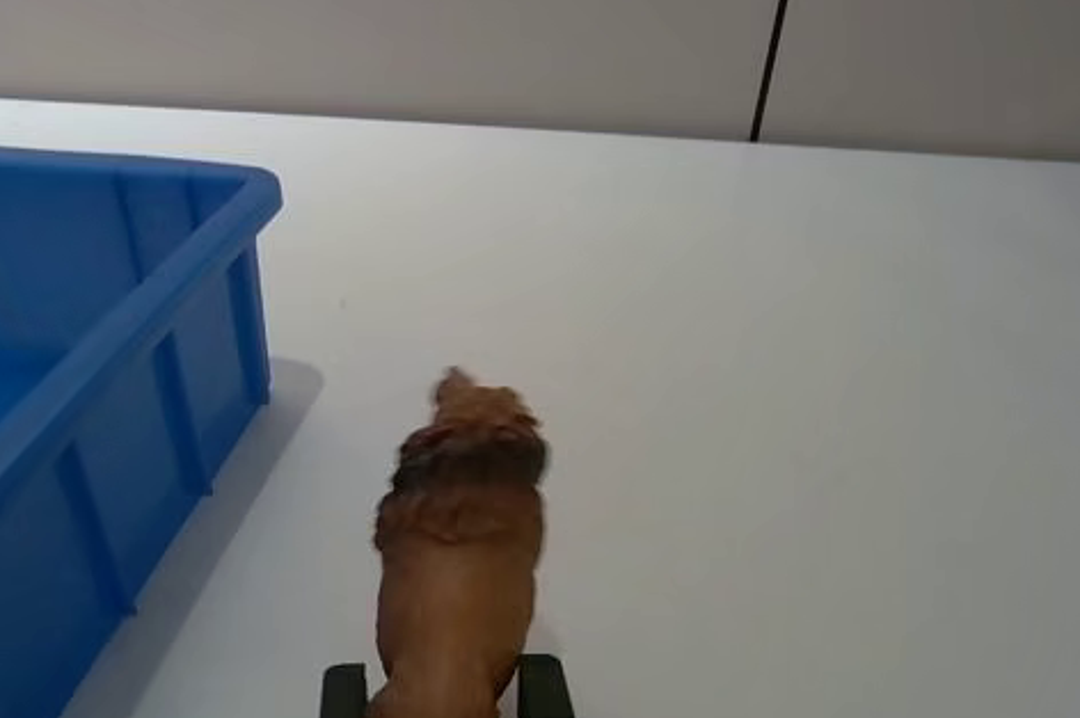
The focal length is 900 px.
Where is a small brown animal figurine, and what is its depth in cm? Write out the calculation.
Location: (458, 522)
Edges: (378, 615), (525, 634)
Span in pixels = sqrt((525 - 378)**2 + (634 - 615)**2) = 148 px
True span ~ 2.7 cm
Distance = focal length * true span / span in pixels = 900 * 2.7 / 148 = 16.4 cm
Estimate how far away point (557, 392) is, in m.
0.302
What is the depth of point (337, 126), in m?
0.500
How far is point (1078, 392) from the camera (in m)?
0.299
